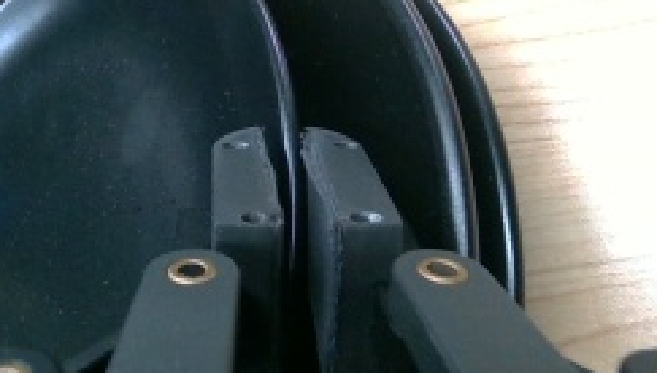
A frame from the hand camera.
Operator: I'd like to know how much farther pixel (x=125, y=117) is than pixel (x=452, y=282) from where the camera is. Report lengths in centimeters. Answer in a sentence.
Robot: Pixel (x=125, y=117) is farther by 10.0 centimeters.
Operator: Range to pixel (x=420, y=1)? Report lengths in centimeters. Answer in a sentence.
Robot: It's about 10.7 centimeters away.
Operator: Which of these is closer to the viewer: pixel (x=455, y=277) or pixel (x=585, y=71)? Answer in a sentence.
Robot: Pixel (x=455, y=277) is nearer the lens.
